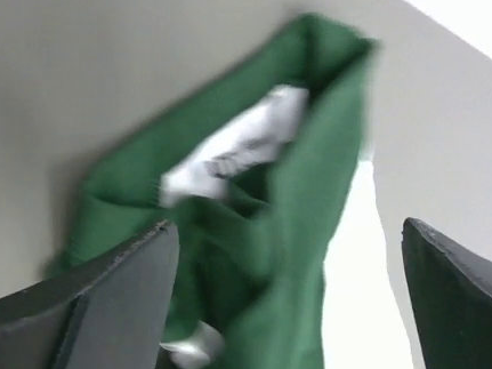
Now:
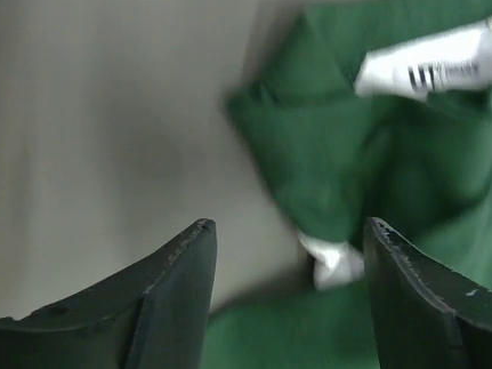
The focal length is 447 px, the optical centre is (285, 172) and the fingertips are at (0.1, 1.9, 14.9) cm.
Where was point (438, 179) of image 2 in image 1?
[238, 267]
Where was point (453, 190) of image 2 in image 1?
[249, 275]
